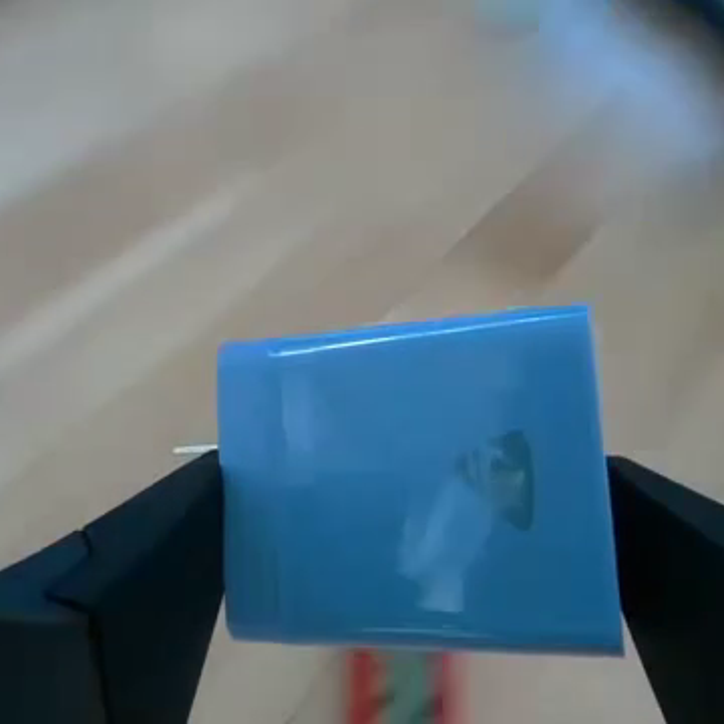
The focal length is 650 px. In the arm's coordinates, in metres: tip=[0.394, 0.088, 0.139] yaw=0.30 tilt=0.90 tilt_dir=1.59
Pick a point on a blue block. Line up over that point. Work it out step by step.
Blue block: at (419, 533)
Where the gripper would land: (412, 482)
Gap right in the image ≈ -0.006 m
Gap up in the image ≈ -0.013 m
Image right, in the arm's axes = (cos(yaw), sin(yaw)) = (cos(0.30), sin(0.30)) = (0.955, 0.296)
Image up, in the arm's axes = (-sin(yaw), cos(yaw)) = (-0.296, 0.955)
Move = gap right × image right + gap up × image up = -0.006 × (0.955, 0.296) + (-0.013) × (-0.296, 0.955) = (-0.002, -0.014) m
Target = tip + move = (0.394, 0.088) + (-0.002, -0.014) = (0.392, 0.074) m
Length of the move = √((-0.002)² + (-0.014)²) = 0.014 m
Already lined up (within 0.02 m)? 0.014 < 0.02, so yes
